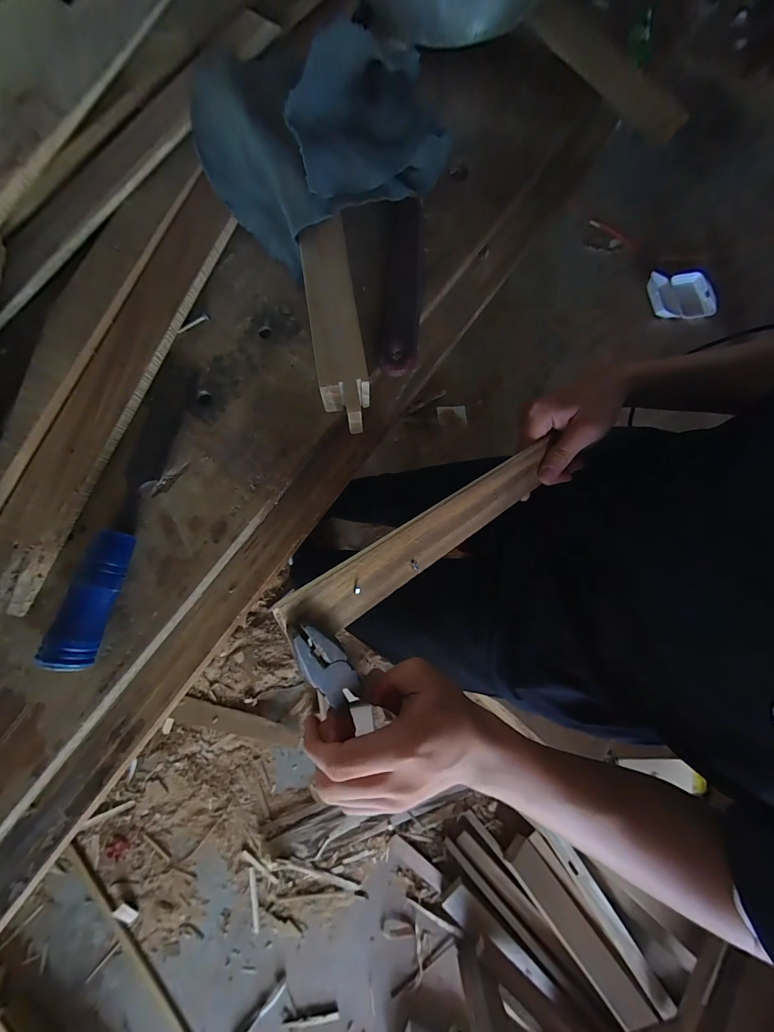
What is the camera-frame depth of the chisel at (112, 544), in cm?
23.8
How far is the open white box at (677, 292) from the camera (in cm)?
127.2
